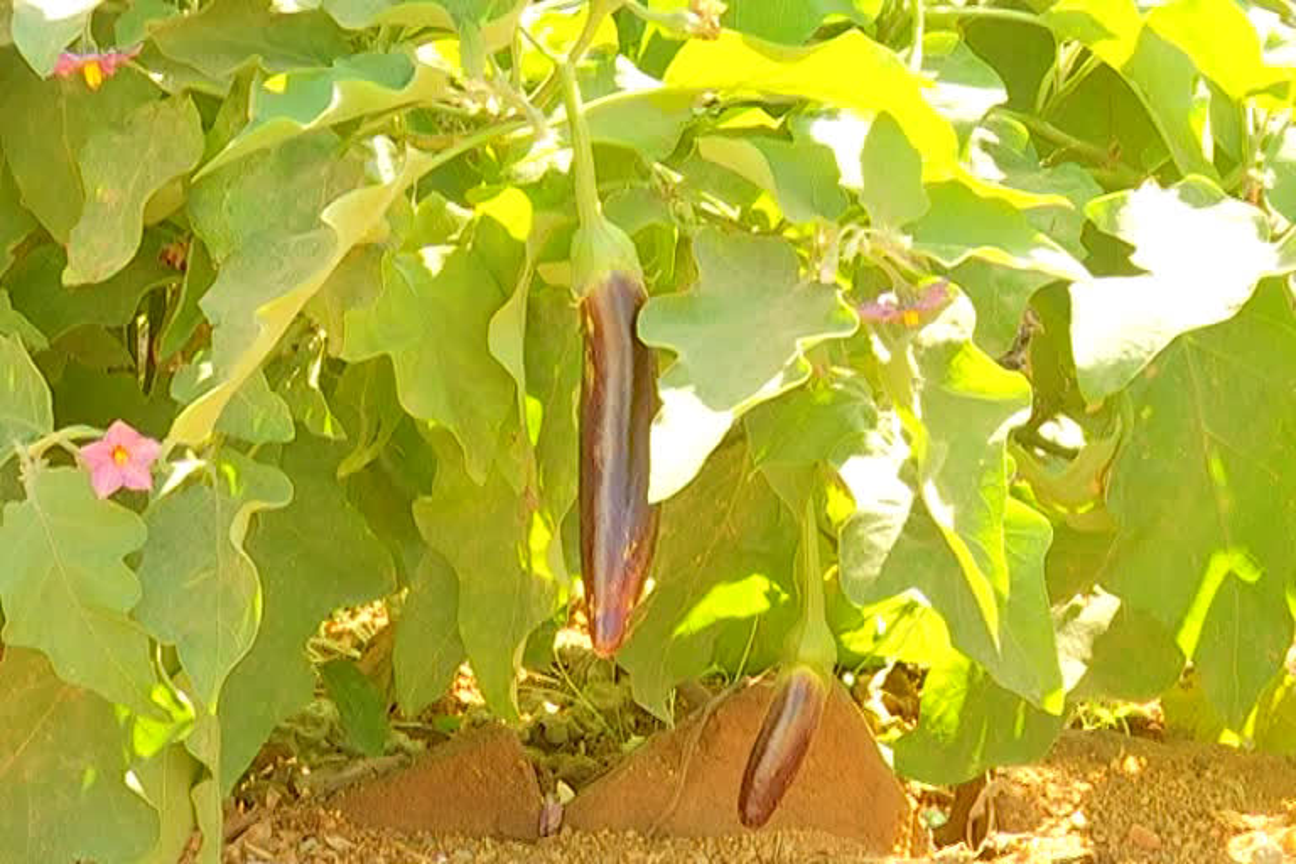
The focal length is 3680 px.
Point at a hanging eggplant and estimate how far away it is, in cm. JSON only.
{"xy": [611, 407], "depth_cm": 170.7}
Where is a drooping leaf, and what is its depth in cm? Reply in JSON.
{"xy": [297, 598], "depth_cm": 210.6}
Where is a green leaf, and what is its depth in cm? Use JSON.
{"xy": [834, 90], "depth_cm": 172.6}
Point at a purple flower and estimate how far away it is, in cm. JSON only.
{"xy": [907, 311], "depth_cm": 173.9}
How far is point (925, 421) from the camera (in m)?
1.719
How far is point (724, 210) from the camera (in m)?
1.854
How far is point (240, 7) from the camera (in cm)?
186.7
